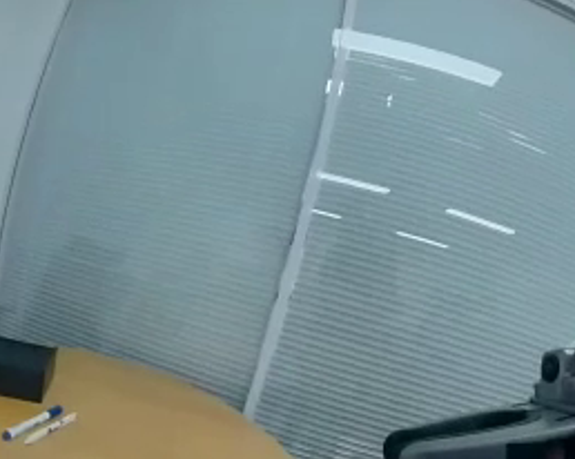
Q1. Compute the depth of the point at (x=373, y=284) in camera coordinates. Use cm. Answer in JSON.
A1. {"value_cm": 101.2}

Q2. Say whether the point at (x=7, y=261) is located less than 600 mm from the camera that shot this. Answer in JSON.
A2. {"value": false}

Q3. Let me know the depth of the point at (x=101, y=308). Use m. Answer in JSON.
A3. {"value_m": 1.019}

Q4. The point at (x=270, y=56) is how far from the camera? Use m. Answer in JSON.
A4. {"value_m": 1.132}

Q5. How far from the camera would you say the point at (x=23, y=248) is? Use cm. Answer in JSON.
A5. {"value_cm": 105.9}

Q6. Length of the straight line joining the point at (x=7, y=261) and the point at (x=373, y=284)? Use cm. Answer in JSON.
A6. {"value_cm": 135.8}

